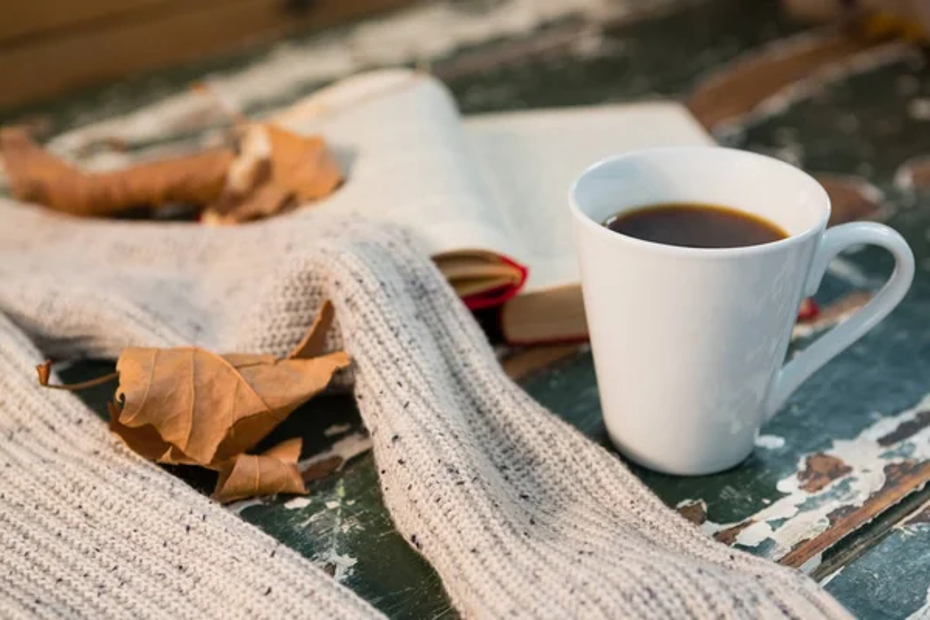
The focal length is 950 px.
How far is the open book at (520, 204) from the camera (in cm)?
60.0
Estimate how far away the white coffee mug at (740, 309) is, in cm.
39.7
